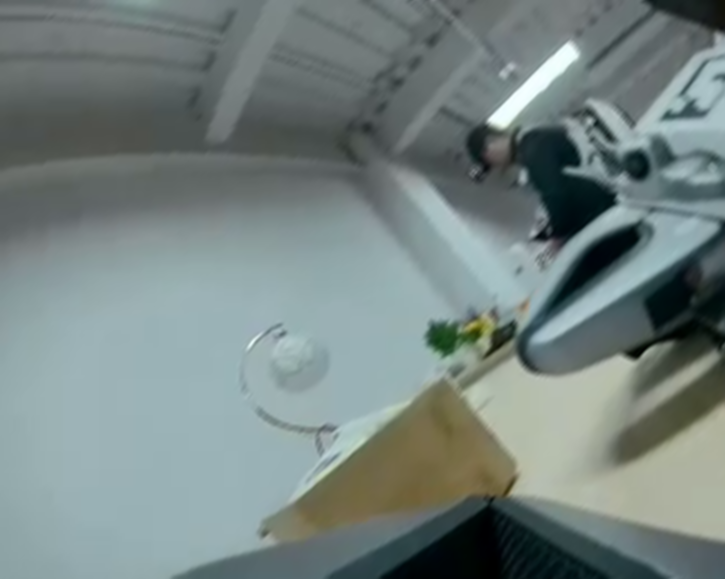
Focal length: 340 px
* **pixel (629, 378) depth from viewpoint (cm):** 17.2
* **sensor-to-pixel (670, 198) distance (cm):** 10.8
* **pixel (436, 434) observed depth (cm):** 17.6
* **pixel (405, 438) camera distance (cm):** 17.3
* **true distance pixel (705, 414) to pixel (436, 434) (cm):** 14.0
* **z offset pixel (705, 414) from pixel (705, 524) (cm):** 3.8
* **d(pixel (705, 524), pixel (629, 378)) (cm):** 14.4
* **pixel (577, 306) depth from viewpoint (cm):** 11.4
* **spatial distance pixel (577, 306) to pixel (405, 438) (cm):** 11.5
